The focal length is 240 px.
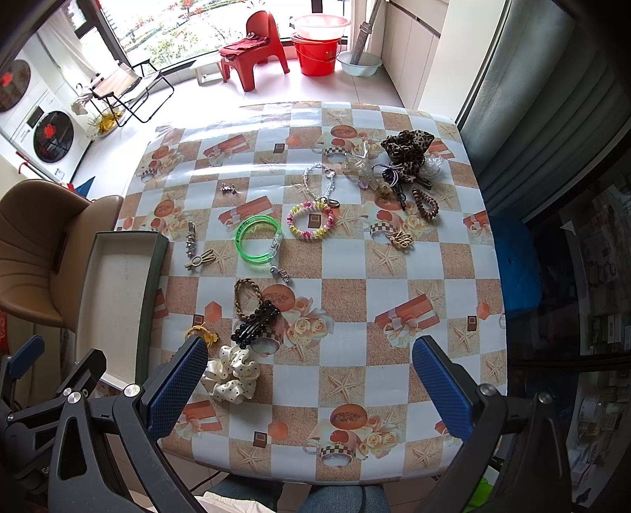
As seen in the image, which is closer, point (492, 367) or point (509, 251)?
point (492, 367)

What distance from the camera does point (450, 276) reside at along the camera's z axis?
347 millimetres

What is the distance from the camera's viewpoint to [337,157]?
418 mm

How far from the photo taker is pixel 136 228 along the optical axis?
40.6 centimetres

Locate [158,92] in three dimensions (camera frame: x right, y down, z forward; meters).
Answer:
(-1.399, -1.642, 1.468)

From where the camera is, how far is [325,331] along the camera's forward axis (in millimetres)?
337

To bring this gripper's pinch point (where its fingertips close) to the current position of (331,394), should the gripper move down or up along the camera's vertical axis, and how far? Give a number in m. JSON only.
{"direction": "down", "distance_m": 0.139}

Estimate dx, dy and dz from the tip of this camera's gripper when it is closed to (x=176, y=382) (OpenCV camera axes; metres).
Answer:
(-0.056, 0.011, -0.047)

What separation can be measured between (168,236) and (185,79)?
2151 millimetres

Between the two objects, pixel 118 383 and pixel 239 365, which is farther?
pixel 118 383

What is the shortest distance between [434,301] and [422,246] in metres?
0.09

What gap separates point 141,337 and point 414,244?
466 millimetres

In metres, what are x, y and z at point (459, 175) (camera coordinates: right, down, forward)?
(0.306, -0.192, 0.399)

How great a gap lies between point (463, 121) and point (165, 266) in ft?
2.42

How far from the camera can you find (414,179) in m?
0.39

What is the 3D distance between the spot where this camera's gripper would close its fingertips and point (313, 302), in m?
0.22

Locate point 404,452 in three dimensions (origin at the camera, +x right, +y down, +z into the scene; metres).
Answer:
(0.144, 0.276, 0.269)

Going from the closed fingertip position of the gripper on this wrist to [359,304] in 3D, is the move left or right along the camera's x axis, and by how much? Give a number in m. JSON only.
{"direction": "right", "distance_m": 0.071}

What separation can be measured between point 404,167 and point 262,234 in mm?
273

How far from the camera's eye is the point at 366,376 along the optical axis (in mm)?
315

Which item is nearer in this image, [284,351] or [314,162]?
[284,351]

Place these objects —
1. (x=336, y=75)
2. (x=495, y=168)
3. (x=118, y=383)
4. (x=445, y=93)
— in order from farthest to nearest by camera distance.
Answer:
(x=336, y=75)
(x=445, y=93)
(x=495, y=168)
(x=118, y=383)

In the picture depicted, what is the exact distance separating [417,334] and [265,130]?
477 mm

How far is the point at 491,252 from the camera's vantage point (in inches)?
13.86

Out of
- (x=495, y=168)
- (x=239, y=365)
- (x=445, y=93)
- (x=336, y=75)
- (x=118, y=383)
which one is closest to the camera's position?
(x=239, y=365)

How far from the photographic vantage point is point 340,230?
1.240 feet

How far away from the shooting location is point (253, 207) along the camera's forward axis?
39.8cm
